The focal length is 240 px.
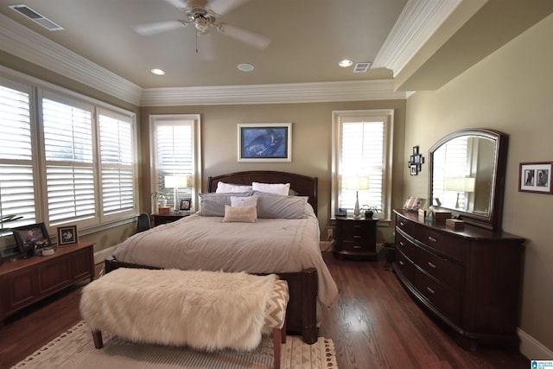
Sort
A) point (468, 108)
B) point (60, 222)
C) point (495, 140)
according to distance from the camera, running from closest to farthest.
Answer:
point (495, 140)
point (468, 108)
point (60, 222)

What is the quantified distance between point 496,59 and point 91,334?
4.30 meters

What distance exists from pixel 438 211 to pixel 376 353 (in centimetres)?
158

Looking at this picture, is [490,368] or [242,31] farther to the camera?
[242,31]

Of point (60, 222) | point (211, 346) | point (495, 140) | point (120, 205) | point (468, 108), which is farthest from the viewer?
point (120, 205)

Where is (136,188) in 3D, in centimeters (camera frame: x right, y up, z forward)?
(-257, -8, 442)

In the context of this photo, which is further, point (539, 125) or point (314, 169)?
point (314, 169)

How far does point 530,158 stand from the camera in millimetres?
1842

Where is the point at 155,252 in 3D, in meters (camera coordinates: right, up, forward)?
(-1.09, -0.62, 2.18)

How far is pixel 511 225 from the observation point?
2010mm

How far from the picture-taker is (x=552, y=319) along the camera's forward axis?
1.67 metres

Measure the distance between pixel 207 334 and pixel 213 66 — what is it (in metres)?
3.25

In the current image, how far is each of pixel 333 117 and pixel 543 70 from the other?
261 centimetres

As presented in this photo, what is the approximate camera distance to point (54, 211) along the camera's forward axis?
2994 mm

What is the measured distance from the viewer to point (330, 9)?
2188 mm

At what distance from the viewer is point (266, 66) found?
3.40 m

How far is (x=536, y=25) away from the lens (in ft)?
5.84

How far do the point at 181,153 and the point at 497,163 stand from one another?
14.5 ft

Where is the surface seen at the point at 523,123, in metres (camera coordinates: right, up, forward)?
(1.95, 0.48, 1.91)

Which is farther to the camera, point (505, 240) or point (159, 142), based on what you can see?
point (159, 142)

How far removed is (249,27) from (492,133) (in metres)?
2.50

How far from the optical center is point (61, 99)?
10.1ft

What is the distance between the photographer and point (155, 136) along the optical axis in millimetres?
4535
